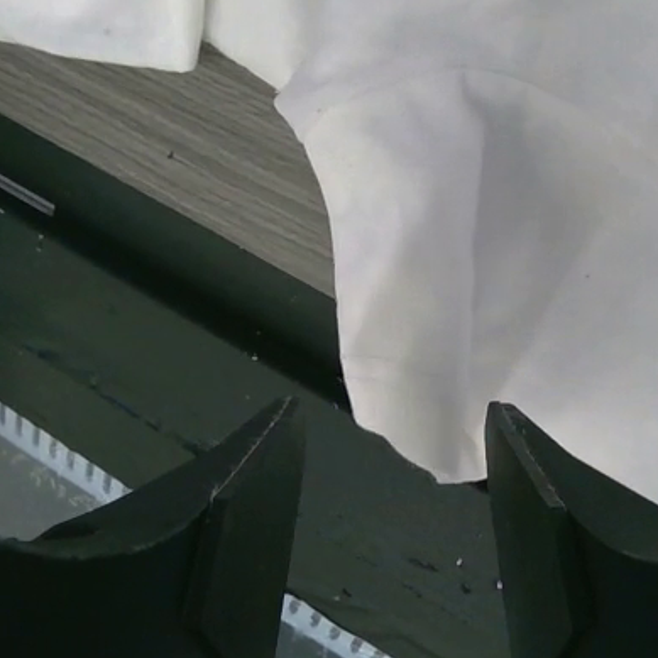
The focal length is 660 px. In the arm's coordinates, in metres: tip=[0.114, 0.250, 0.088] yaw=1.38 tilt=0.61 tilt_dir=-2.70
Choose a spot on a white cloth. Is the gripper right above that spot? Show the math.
White cloth: pixel (630, 168)
Spot straight below the gripper: (452, 350)
Offset right in the picture ≈ 0.039 m
Offset up in the picture ≈ 0.048 m
Picture right, in the arm's axes = (cos(yaw), sin(yaw)) = (cos(1.38), sin(1.38)) = (0.190, 0.982)
Picture up, in the arm's axes = (-sin(yaw), cos(yaw)) = (-0.982, 0.190)
Move = offset right · picture right + offset up · picture up = 0.039 · (0.190, 0.982) + 0.048 · (-0.982, 0.190) = (-0.040, 0.047) m
Target = tip + move = (0.114, 0.250) + (-0.040, 0.047) = (0.074, 0.297) m
Distance to move = √((-0.040)² + 0.047²) = 0.062 m
Lined up (within 0.02 m)? 0.062 ≥ 0.02, so no
